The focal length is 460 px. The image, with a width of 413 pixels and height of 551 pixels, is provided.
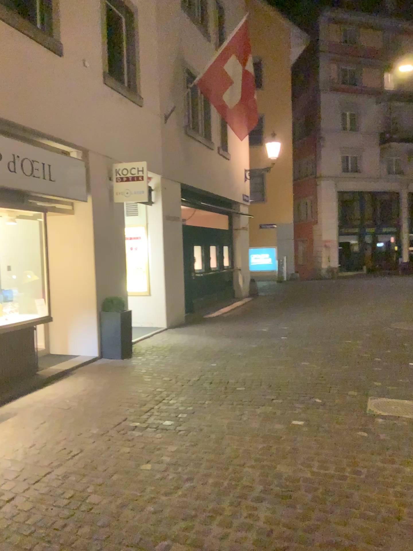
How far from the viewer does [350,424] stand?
154 inches

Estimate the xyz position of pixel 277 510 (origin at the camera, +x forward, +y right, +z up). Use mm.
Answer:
(2707, 426, -1425)

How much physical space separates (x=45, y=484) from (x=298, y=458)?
182cm

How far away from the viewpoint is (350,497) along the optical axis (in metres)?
2.79

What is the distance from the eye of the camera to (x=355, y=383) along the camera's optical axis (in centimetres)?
498

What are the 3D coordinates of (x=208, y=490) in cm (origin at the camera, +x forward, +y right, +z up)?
(297, 2, -144)

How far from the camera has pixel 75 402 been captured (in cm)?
484

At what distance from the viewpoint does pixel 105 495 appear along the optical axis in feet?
9.91

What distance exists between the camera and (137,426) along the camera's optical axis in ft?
13.6

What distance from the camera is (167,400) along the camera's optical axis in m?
4.82

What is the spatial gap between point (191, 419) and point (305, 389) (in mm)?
1358

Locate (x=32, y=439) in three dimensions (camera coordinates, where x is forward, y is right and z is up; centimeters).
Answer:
(397, -151, -147)

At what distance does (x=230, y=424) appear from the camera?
407 cm

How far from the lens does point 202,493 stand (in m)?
2.95
